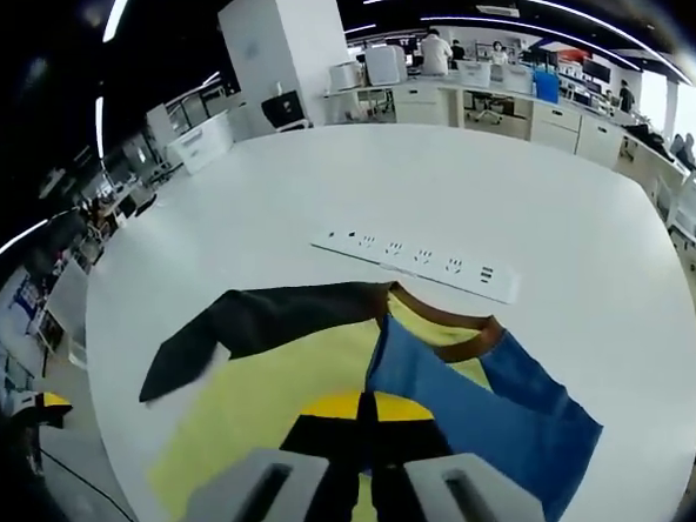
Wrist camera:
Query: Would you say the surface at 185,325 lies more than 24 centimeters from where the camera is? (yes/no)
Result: Yes.
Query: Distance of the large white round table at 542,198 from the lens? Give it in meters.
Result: 0.343 meters.
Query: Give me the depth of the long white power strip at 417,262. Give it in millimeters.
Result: 306 millimeters.
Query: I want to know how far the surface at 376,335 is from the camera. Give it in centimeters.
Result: 24.7 centimeters.
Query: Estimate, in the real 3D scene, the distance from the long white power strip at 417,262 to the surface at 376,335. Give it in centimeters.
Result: 11.3 centimeters.
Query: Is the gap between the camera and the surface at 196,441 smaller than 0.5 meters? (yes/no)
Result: Yes.
